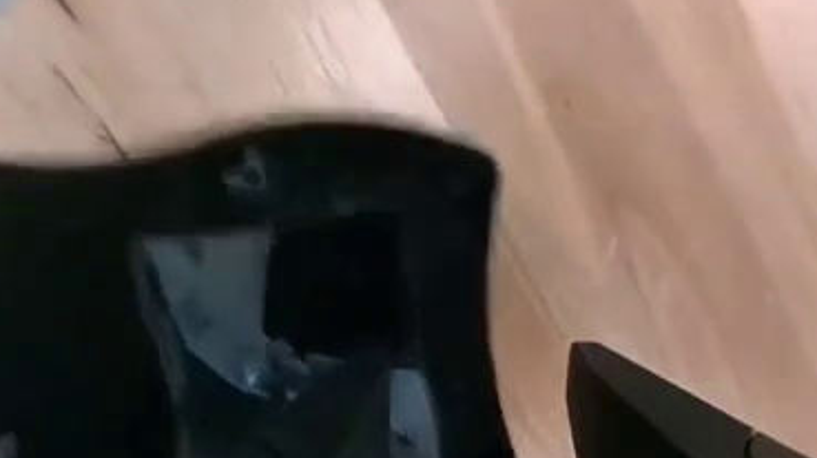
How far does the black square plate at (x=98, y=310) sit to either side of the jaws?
7.2 cm to the left.
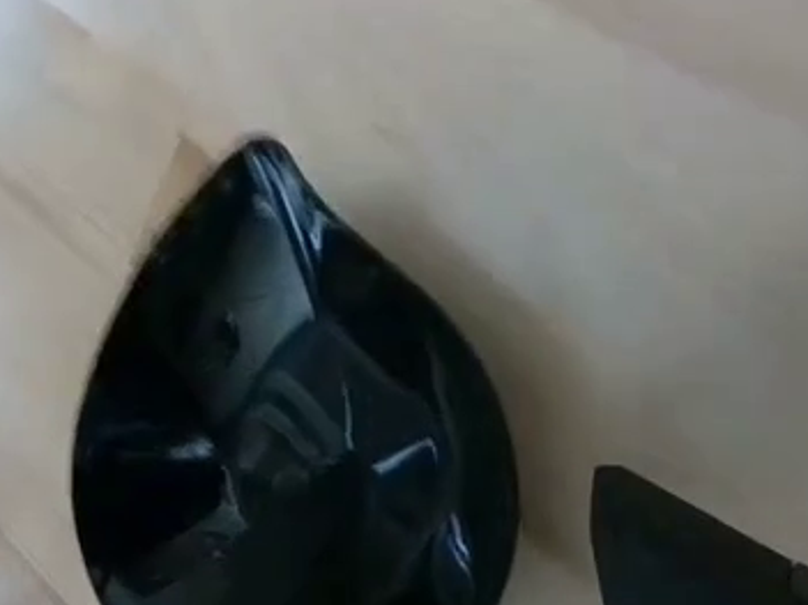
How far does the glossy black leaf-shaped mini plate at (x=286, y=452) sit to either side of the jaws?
3.5 cm to the left.
